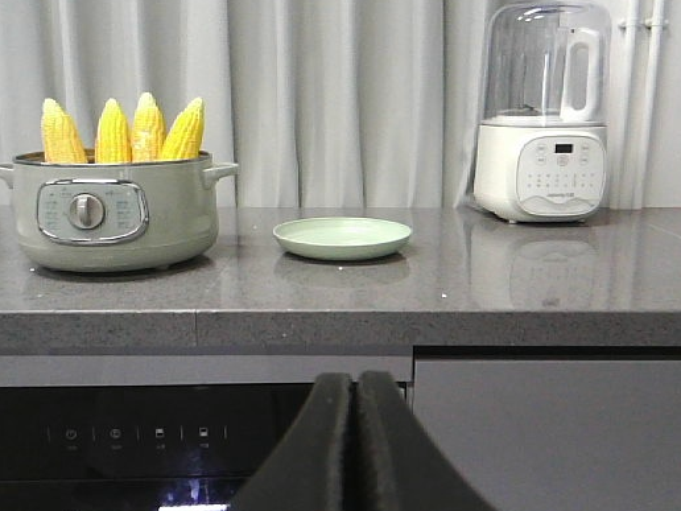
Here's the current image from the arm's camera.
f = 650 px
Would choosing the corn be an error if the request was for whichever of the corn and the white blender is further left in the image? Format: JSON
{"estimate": "no"}
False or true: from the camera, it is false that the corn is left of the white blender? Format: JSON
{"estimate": "false"}
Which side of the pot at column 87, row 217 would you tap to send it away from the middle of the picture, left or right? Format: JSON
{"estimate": "right"}
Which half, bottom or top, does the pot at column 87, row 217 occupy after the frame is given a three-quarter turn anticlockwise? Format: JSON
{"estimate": "top"}
